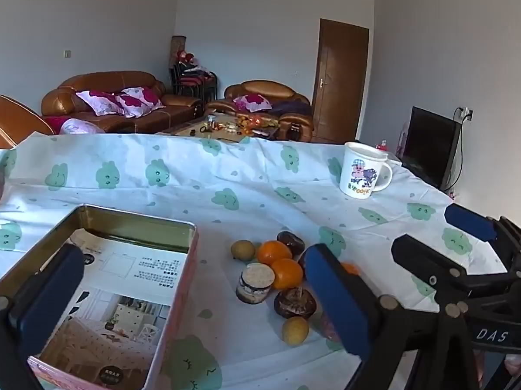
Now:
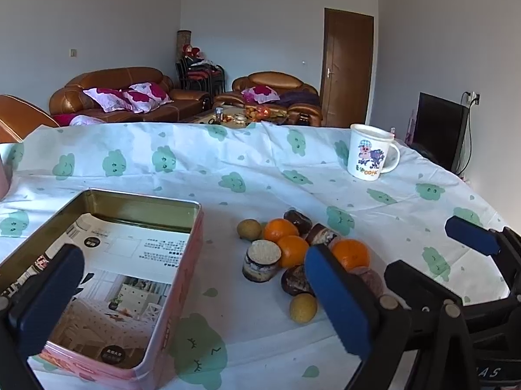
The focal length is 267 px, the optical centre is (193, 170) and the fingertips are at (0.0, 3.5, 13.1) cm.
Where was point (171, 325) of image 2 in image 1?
[168, 348]
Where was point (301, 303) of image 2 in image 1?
[294, 326]
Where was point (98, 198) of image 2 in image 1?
[92, 214]
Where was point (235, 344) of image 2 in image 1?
[230, 365]
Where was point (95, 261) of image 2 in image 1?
[90, 279]
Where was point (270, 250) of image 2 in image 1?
[264, 273]
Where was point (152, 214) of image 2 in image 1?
[147, 233]
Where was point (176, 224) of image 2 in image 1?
[171, 243]
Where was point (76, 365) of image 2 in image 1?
[75, 387]
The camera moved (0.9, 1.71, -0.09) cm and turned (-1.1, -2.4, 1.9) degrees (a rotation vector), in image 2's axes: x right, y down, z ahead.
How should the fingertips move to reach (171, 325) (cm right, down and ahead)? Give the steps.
Same point in image 1: (168, 348)
Lens distortion: too large to triangulate
Depth by eye ≈ 16.9 cm
Right of the camera ≈ -1.6 cm
Down from the camera ≈ 11.2 cm
Offset = (right, down, depth) - fingertips = (-1.6, 11.2, 16.9) - (0.0, 3.5, 13.1) = (-1.6, 7.7, 3.8) cm
Would closing now pinch that exact spot? no
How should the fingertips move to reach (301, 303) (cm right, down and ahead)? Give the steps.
Same point in image 1: (294, 326)
Lens distortion: too large to triangulate
Depth by eye ≈ 18.9 cm
Right of the camera ≈ 9.0 cm
Down from the camera ≈ 11.1 cm
Offset = (right, down, depth) - fingertips = (9.0, 11.1, 18.9) - (0.0, 3.5, 13.1) = (9.0, 7.6, 5.8) cm
Would closing now pinch that exact spot? no
